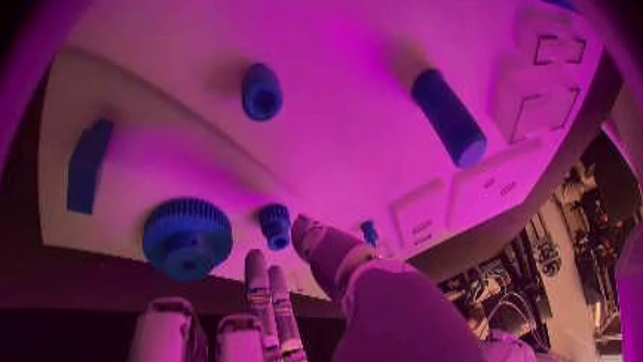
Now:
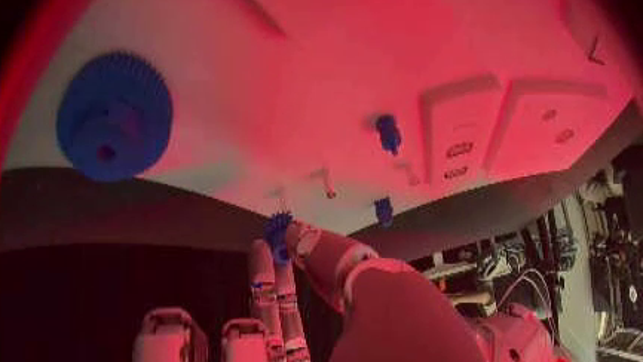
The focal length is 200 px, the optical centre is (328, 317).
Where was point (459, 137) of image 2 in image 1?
[421, 220]
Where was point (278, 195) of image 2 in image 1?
[291, 278]
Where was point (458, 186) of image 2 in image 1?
[427, 245]
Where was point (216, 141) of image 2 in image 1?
[253, 253]
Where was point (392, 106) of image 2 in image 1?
[370, 217]
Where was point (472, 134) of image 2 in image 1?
[430, 216]
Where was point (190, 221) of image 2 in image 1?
[222, 300]
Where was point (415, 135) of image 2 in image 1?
[388, 227]
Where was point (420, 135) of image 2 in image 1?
[392, 226]
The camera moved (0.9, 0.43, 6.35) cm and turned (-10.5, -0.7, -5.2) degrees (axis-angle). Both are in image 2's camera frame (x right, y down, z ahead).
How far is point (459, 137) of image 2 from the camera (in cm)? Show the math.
In image 1: (421, 220)
Lens distortion: too large to triangulate
Estimated depth ≈ 11.1 cm
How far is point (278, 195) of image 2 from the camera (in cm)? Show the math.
In image 1: (291, 278)
Lens distortion: too large to triangulate
Estimated depth ≈ 16.5 cm
